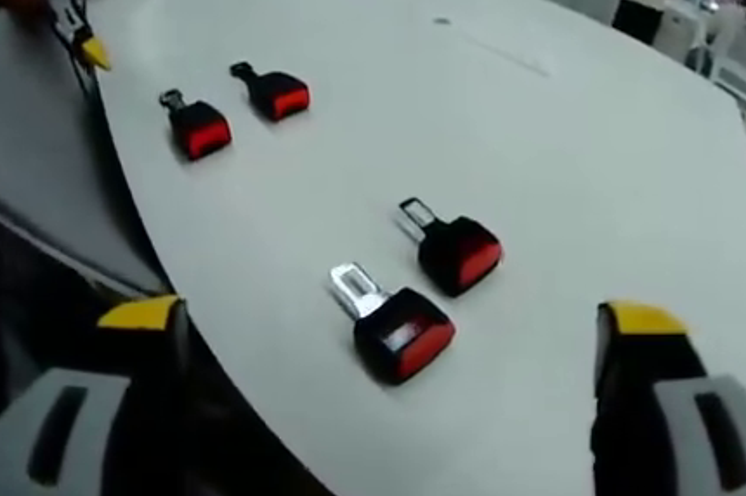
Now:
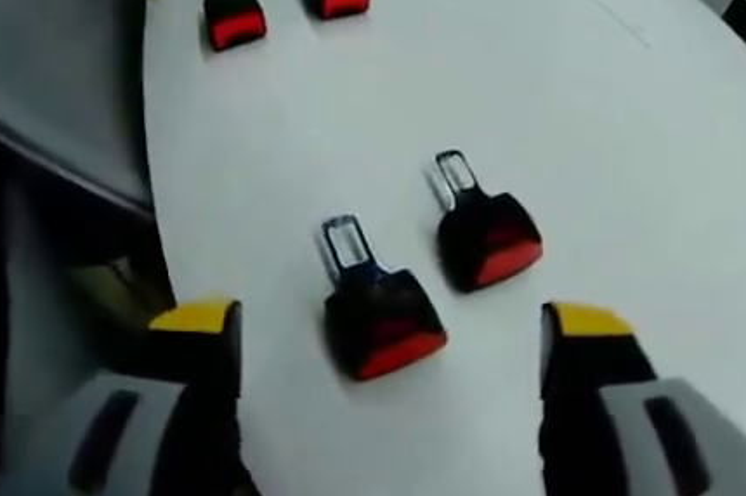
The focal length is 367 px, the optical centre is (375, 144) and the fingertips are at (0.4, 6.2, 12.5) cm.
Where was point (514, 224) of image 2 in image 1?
[474, 236]
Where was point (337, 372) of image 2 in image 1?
[377, 382]
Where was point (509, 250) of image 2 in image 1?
[477, 256]
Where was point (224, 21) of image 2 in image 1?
[194, 134]
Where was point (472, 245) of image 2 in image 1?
[448, 261]
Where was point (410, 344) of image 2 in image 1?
[427, 344]
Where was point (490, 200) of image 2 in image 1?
[449, 226]
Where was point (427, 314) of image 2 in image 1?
[435, 318]
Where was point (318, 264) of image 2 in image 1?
[332, 303]
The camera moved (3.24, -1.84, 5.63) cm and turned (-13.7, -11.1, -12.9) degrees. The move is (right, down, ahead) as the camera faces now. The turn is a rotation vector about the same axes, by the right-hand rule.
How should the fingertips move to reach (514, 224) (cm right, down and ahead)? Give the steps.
In image 1: (474, 236)
Lens distortion: small
Without the rotation = (474, 236) rotated by (13.7, 11.1, 12.9) degrees = (535, 178)
Disparity in y = 178 - 224 = -46 px
Pixels from centre = 178 - 144 = 34 px
Depth = (focal length * move down - pixels from centre * move ahead) / disparity = (367 * (-1.84) - 34 * 5.63) / (-46) = (-675.28 - 191.42) / (-46) = -866.7 / (-46) = 18.8 cm
Right of the camera ~ 7.6 cm
Down from the camera ~ 4.4 cm
Offset = (right, down, depth) - fingertips = (7.6, 4.4, 18.8) - (0.4, 6.2, 12.5) = (7.2, -1.8, 6.3) cm
Between the fingers? no
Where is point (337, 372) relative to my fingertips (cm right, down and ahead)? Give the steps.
In image 1: (377, 382)
Lens distortion: significant, but it mostly cancels in the depth
Without the rotation = (377, 382) rotated by (13.7, 11.1, 12.9) degrees = (406, 276)
Disparity in y = 276 - 372 = -96 px
Pixels from centre = 276 - 144 = 132 px
Depth = (focal length * move down - pixels from centre * move ahead) / disparity = (367 * (-1.84) - 132 * 5.63) / (-96) = (-675.28 - 743.16) / (-96) = -1418.44 / (-96) = 14.8 cm
Right of the camera ~ -1.8 cm
Down from the camera ~ 10.7 cm
Offset = (right, down, depth) - fingertips = (-1.8, 10.7, 14.8) - (0.4, 6.2, 12.5) = (-2.2, 4.5, 2.3) cm
Between the fingers? no
